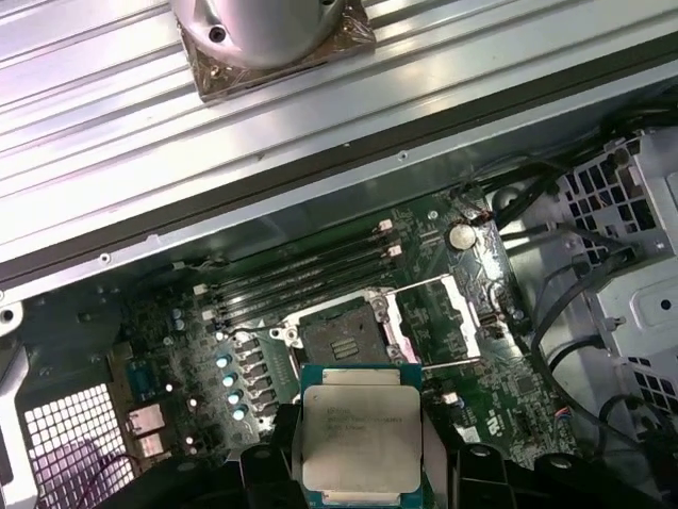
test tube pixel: not in the image
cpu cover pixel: x=440, y=324
